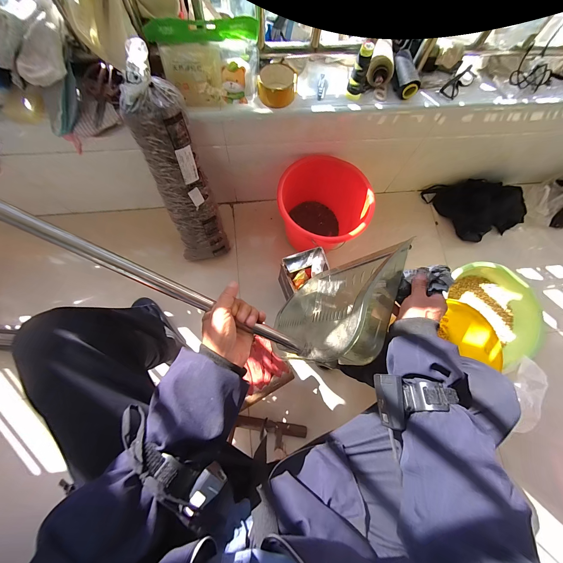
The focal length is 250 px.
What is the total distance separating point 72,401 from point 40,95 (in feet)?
2.030

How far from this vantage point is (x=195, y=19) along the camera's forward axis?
507 mm

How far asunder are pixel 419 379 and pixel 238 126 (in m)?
0.688

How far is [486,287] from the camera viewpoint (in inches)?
35.60

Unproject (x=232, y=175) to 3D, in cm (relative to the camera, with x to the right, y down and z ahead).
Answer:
(-16.0, -34.9, 83.2)

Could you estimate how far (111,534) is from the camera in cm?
24.9

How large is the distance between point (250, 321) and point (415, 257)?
873mm

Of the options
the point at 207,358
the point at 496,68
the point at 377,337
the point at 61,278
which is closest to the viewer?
the point at 207,358

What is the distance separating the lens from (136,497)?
27.2 centimetres

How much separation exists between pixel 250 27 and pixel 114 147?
41.2cm

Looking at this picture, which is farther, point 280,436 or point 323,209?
point 323,209

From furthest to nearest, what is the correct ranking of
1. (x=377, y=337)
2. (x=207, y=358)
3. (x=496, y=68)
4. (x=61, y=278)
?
1. (x=61, y=278)
2. (x=496, y=68)
3. (x=377, y=337)
4. (x=207, y=358)

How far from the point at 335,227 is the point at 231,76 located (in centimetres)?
55.5

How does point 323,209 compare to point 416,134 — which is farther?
point 323,209

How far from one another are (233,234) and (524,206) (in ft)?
3.653

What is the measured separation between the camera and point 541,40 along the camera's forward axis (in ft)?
2.153

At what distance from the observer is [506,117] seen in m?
1.160

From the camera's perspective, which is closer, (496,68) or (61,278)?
(496,68)

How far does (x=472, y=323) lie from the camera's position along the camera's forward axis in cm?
70.4

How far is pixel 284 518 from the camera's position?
1.059 feet

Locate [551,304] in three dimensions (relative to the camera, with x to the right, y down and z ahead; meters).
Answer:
(0.987, 0.086, 0.924)

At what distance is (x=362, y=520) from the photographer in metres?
0.362

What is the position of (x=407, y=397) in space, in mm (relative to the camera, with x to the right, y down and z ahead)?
(177, 163, 353)
